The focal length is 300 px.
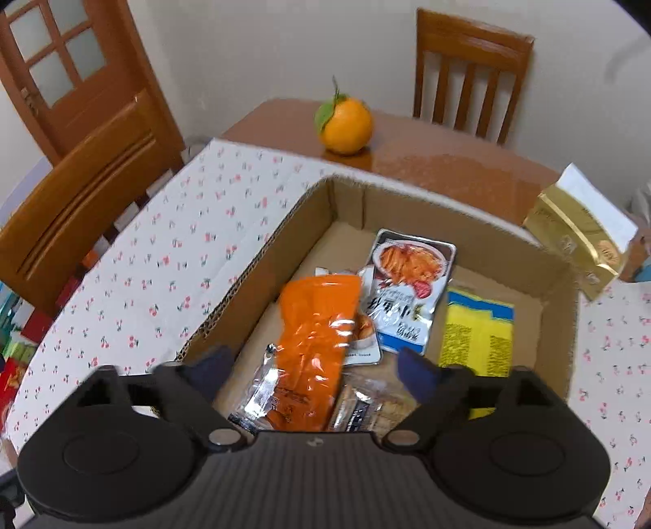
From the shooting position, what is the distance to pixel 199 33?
1056 mm

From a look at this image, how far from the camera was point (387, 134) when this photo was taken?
0.419 meters

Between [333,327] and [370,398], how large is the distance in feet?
0.192

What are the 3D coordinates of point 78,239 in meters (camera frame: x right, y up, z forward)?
(-0.386, 0.064, 0.374)

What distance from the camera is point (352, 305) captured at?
22.6 cm

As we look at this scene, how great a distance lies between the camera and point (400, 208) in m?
0.263

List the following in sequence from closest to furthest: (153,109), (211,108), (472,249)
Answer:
1. (472,249)
2. (153,109)
3. (211,108)

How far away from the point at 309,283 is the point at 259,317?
54mm

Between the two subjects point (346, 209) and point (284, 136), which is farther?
point (284, 136)

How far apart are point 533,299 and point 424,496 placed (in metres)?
0.288

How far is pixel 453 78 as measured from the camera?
77.3cm

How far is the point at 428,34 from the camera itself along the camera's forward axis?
2.192ft

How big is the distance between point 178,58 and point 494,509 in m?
1.948

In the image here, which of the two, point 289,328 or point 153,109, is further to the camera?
point 153,109

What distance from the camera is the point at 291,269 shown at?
0.277 metres

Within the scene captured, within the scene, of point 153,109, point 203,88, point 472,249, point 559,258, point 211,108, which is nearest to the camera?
point 559,258

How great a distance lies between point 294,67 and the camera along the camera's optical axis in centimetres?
106.3

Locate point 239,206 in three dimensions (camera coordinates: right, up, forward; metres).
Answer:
(-0.097, 0.090, 0.362)

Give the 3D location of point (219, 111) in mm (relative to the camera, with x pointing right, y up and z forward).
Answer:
(-564, 973, 1501)

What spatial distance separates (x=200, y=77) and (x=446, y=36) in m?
1.309

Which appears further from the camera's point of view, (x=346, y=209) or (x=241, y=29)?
(x=241, y=29)

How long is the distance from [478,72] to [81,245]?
3.768 feet

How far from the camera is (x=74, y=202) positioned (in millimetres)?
355
